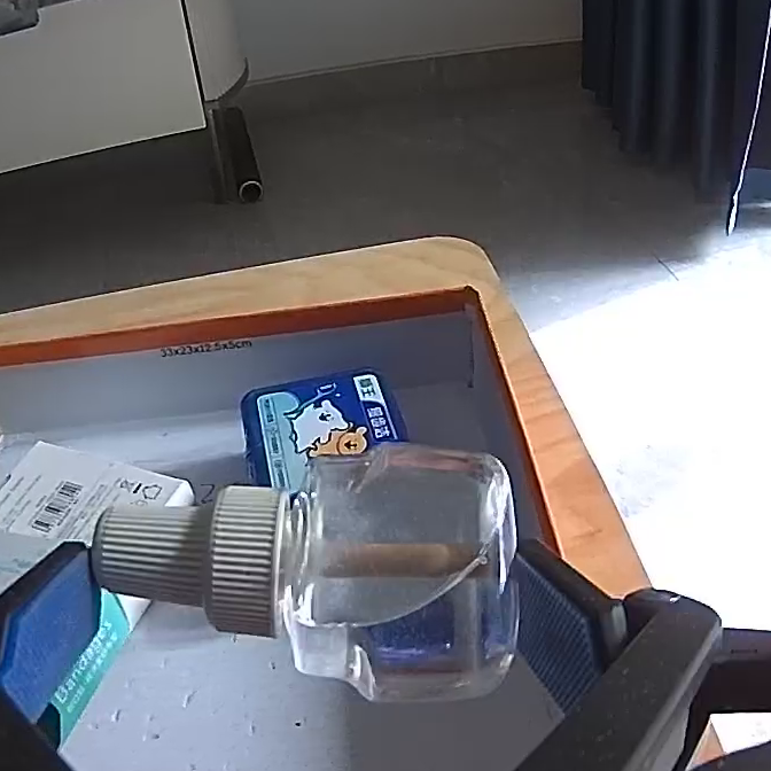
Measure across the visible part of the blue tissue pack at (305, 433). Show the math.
Real span ≈ 5.6 cm
Edge pixels: (246, 445), (400, 414)
Apparent span = √((400 − 246)² + (445 − 414)²) = 157 px
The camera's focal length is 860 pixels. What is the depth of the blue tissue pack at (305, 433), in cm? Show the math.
Distance from the camera = focal length × real span / apparent span = 860 × 5.6 / 157 = 30.7 cm
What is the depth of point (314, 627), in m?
0.115
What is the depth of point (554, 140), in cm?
138.6
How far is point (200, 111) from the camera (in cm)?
116.4
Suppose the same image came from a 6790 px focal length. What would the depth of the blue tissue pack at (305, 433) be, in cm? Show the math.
Distance from the camera = focal length × real span / apparent span = 6790 × 5.6 / 157 = 242.2 cm
